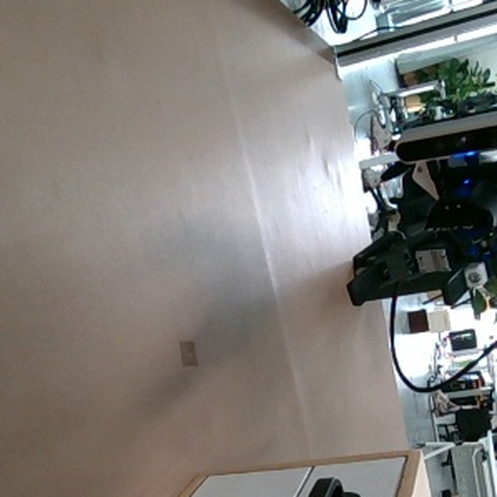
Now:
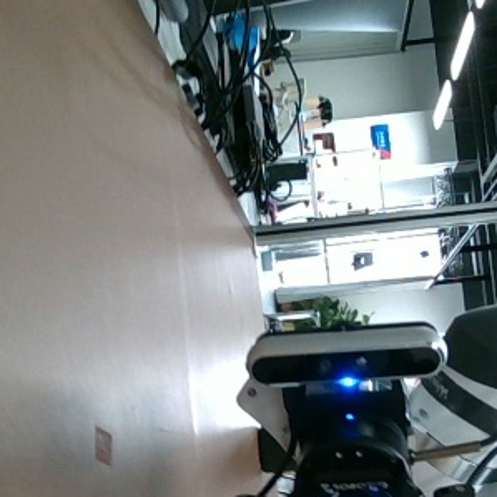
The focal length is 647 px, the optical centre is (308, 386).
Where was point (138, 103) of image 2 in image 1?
[178, 15]
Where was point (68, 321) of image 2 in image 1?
[142, 272]
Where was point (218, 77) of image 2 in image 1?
out of view
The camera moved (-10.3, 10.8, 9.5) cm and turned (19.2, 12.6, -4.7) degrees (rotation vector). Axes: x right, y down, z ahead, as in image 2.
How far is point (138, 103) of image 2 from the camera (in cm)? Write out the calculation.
Match in image 1: (178, 15)
Lens distortion: small
With the camera's turn undone = (178, 15) rotated by (-19.2, -12.6, 4.7) degrees = (68, 238)
Disparity in y = 238 − 103 = 135 px
Pixels from centre = 238 − 386 = -148 px
Depth = (focal length × move down − pixels from centre × move ahead) ÷ disparity = (647 × 10.8 − (-148) × 9.5) ÷ 135 = (6987.6 − (-1406)) ÷ 135 = 8393.6 ÷ 135 = 62.2 cm
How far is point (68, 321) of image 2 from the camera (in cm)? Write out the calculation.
Match in image 1: (142, 272)
Lens distortion: small
With the camera's turn undone = (142, 272) rotated by (-19.2, -12.6, 4.7) degrees = (-19, 471)
Disparity in y = 471 − 321 = 150 px
Pixels from centre = 471 − 386 = 85 px
Depth = (focal length × move down − pixels from centre × move ahead) ÷ disparity = (647 × 10.8 − 85 × 9.5) ÷ 150 = (6987.6 − 807.5) ÷ 150 = 6180.1 ÷ 150 = 41.2 cm
